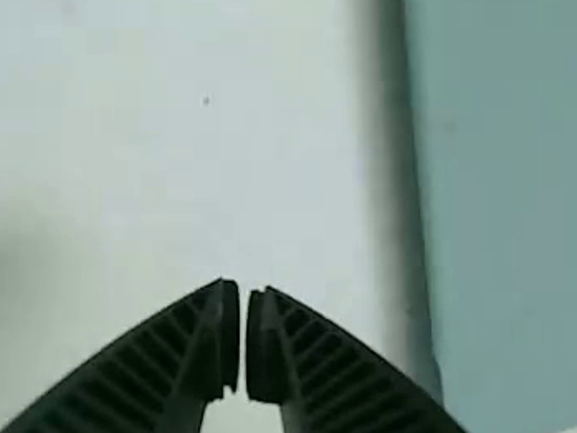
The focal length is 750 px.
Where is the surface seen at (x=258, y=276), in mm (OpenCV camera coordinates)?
(-8, 16, 194)

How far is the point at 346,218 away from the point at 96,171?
6.5cm

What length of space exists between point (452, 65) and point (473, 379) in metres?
0.09

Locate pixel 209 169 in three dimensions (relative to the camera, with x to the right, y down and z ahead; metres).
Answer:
(-0.020, -0.012, 0.185)

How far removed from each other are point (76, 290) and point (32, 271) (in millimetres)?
11

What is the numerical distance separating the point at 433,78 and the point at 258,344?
102 millimetres

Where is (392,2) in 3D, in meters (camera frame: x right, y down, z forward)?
(0.026, -0.054, 0.189)

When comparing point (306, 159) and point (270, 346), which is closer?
point (270, 346)

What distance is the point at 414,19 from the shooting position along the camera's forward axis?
0.19 metres

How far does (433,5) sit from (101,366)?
0.430ft

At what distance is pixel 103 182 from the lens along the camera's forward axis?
17.9 centimetres

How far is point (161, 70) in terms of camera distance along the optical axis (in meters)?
0.18

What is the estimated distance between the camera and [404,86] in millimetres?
195

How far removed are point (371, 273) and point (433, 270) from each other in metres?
0.02

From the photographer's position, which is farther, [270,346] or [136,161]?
[136,161]

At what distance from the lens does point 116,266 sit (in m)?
0.18

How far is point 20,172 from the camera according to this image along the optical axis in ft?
0.57

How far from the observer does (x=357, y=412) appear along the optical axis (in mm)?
98

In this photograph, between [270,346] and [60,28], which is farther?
[60,28]

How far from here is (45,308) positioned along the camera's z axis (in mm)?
181

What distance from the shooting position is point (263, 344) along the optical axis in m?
0.12
